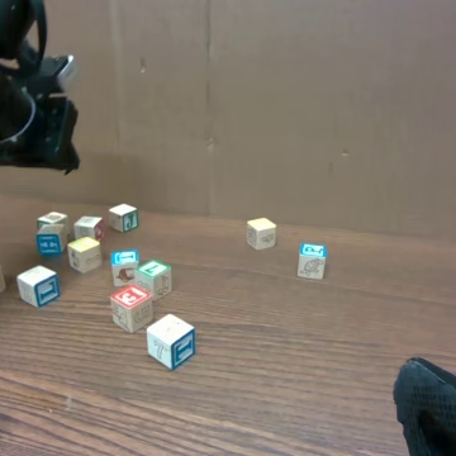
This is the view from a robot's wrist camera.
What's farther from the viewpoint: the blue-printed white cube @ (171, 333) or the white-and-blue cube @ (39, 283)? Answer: white-and-blue cube
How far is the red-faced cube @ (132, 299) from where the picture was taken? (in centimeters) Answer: 39.8
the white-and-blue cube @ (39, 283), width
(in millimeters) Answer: 43
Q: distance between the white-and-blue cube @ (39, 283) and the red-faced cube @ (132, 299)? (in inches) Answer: 4.2
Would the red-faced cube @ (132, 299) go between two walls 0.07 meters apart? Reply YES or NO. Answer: YES
